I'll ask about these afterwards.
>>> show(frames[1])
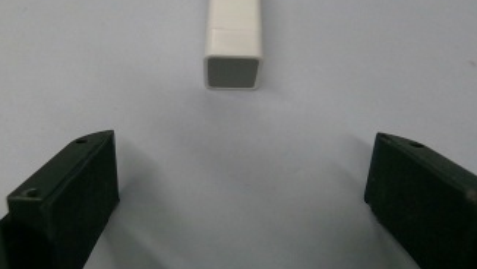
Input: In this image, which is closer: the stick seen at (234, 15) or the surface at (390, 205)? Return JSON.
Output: {"estimate": "surface at (390, 205)"}
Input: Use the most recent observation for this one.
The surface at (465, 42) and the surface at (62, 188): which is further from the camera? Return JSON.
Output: {"estimate": "surface at (465, 42)"}
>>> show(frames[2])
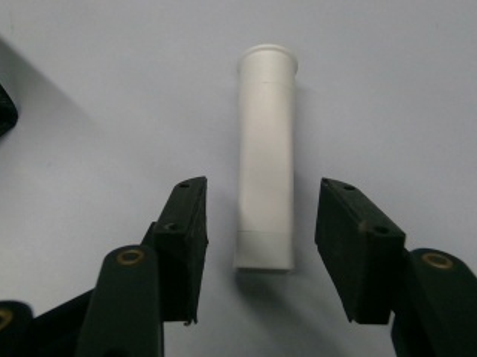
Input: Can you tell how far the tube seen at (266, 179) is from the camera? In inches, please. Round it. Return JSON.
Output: {"estimate_in": 5}
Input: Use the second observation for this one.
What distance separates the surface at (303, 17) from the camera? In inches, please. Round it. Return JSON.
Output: {"estimate_in": 7}
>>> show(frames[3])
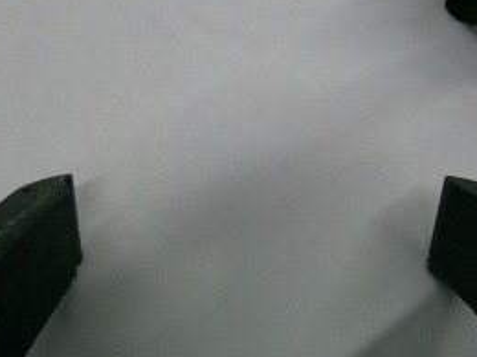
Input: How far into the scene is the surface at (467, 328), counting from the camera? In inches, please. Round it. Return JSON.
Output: {"estimate_in": 4}
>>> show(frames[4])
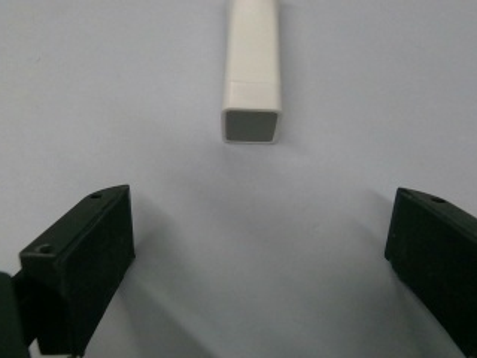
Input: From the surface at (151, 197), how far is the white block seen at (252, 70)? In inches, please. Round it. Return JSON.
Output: {"estimate_in": 2}
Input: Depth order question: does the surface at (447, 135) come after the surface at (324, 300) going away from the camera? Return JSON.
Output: {"estimate": true}
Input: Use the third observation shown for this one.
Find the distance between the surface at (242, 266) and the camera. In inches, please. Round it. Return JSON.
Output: {"estimate_in": 4}
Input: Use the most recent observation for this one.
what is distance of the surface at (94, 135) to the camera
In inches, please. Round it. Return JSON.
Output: {"estimate_in": 5}
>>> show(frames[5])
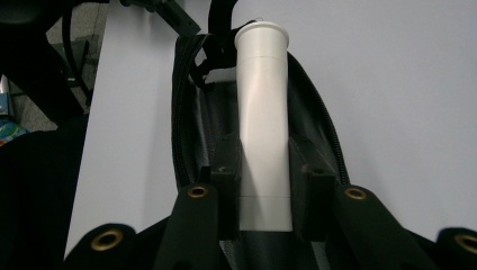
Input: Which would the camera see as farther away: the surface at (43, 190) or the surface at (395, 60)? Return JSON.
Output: {"estimate": "surface at (43, 190)"}
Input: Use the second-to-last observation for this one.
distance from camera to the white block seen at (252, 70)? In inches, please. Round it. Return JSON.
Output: {"estimate_in": 4}
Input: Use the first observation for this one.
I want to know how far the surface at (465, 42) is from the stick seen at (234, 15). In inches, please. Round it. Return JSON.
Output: {"estimate_in": 4}
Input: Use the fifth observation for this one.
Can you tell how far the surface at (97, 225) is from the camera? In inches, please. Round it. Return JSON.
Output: {"estimate_in": 7}
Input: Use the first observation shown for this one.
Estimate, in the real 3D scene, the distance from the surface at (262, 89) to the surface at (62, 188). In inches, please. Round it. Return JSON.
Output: {"estimate_in": 3}
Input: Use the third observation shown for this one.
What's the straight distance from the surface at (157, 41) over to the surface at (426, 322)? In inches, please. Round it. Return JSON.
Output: {"estimate_in": 5}
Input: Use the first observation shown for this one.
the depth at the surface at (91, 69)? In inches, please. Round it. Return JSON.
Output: {"estimate_in": 5}
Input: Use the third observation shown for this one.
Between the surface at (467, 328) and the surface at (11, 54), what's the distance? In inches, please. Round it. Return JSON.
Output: {"estimate_in": 6}
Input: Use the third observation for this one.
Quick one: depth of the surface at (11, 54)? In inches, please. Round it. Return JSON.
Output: {"estimate_in": 5}
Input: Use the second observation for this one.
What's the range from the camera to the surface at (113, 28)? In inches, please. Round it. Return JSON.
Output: {"estimate_in": 7}
